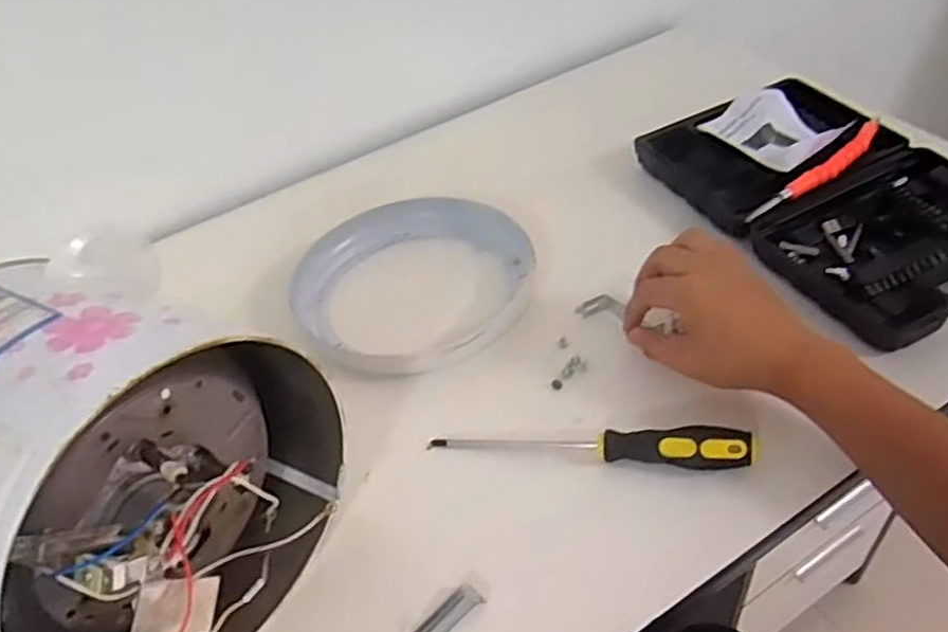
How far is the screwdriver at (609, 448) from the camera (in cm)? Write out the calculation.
Edge pixels: (428, 448), (753, 448)
Real span across the view: about 22.8 cm
Span in the image = 753 - 428 = 325 px
Focal length: about 740 px
Depth = focal length * real span / span in the image = 740 * 22.8 / 325 = 51.9 cm
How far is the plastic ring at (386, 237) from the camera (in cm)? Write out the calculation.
Edge pixels: (289, 286), (532, 286)
Real span across the view: about 21.3 cm
Span in the image = 532 - 289 = 243 px
Depth = focal length * real span / span in the image = 740 * 21.3 / 243 = 64.9 cm
